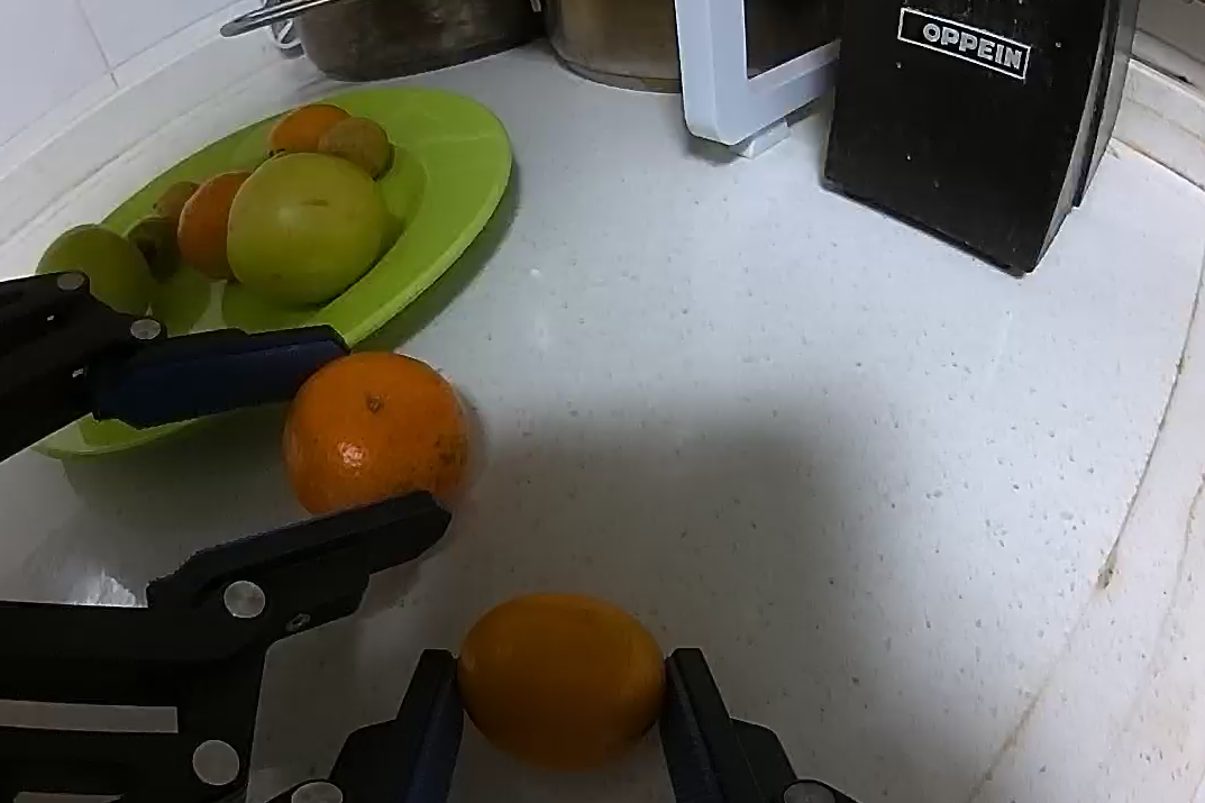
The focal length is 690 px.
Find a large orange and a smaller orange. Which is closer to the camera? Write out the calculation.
Large orange: at (375, 434), depth ~ 13.5 cm
Smaller orange: at (562, 677), depth ~ 10.3 cm
Comparison: 10.3 < 13.5
Closer: smaller orange
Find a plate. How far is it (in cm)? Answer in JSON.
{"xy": [463, 161], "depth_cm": 23.0}
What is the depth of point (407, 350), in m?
0.20
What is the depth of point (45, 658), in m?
0.08
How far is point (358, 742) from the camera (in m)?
0.09
